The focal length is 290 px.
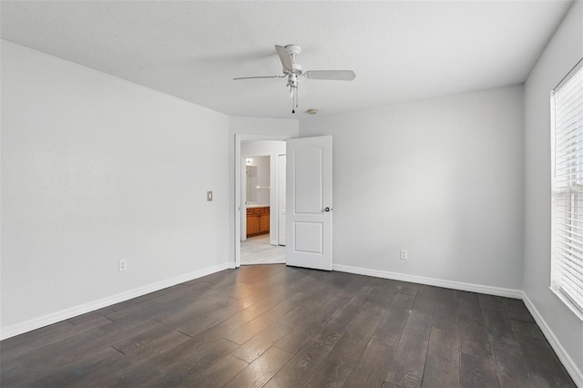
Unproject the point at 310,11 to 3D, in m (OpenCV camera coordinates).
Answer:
(0.13, -1.23, 1.92)

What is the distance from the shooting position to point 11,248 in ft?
7.66

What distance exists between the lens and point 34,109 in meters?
2.46

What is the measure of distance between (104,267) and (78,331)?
2.17 feet

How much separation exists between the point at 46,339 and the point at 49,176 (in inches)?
53.6

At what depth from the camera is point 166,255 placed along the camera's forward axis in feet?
11.8

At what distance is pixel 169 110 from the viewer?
360 centimetres

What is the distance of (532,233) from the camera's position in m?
2.83

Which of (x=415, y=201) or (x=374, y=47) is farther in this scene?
(x=415, y=201)

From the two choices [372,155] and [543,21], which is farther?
[372,155]

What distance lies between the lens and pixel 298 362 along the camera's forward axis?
1990mm

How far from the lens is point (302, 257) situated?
4520 mm

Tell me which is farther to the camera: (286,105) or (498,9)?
(286,105)

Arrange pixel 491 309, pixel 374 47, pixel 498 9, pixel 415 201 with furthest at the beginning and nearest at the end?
1. pixel 415 201
2. pixel 491 309
3. pixel 374 47
4. pixel 498 9

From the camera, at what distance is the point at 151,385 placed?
175 centimetres

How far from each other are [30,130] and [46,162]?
0.93 feet

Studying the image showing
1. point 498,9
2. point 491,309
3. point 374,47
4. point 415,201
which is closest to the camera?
point 498,9

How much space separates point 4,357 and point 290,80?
9.93 ft

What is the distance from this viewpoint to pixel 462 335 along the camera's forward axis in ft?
7.80

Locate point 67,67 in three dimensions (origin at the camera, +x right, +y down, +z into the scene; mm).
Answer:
(-2088, -1178, 2668)

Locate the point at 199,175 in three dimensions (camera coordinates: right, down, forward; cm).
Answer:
(-130, -26, 400)

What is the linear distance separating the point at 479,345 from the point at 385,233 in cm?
184

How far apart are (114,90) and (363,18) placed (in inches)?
101
